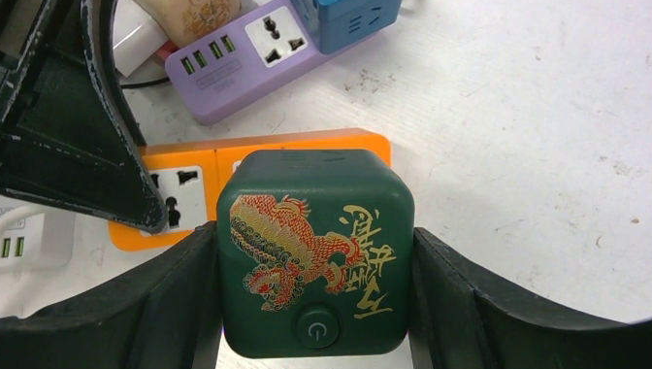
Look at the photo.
What's the camera's distance to the spot at [144, 60] in m? Round it. Answer in a sentence. -> Along the camera's viewing axis, the spot at [144, 60] is 0.30 m out.
Is it the case that the spot at [468, 271] lies farther from the camera than the spot at [469, 175]? -> No
Tell me the distance from the viewpoint to the spot at [465, 203]. I need it in m. Round it. Answer in a sentence. -> The distance between the lens and the spot at [465, 203] is 0.29 m.
Find the distance between the spot at [179, 336] and the spot at [37, 143]. I need it in m. Round it. Answer in a sentence. -> The actual distance between the spot at [179, 336] and the spot at [37, 143] is close to 0.13 m.
Which one is closer up, the spot at [37, 143] or the spot at [179, 336]? Answer in a sentence. -> Of the spot at [37, 143] and the spot at [179, 336], the shallower in depth is the spot at [179, 336].
Could you tell me how far apart the spot at [465, 203] and the spot at [468, 271] really are in m? Round it. Answer in a sentence. -> The real-world distance between the spot at [465, 203] and the spot at [468, 271] is approximately 0.20 m.
Report the point-to-point distance between the spot at [144, 60] and the spot at [231, 252]. I need it in m. Round it. Answer in a sentence. -> The Euclidean distance from the spot at [144, 60] to the spot at [231, 252] measures 0.24 m.
